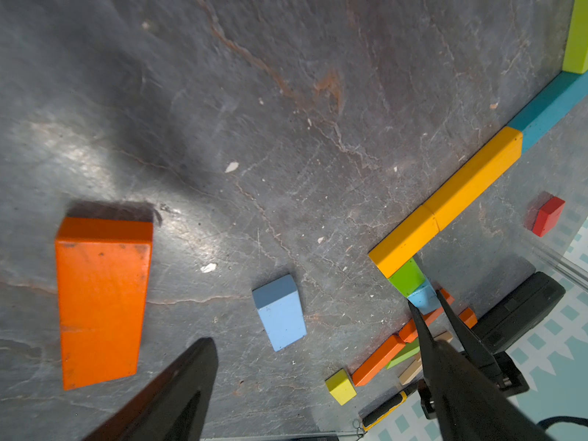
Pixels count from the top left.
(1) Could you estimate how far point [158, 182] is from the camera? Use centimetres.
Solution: 11.1 cm
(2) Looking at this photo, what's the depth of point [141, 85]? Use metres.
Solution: 0.091 m
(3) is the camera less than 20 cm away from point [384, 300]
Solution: no
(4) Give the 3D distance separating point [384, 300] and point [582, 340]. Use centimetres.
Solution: 74.8 cm
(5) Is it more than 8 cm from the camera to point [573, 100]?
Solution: yes
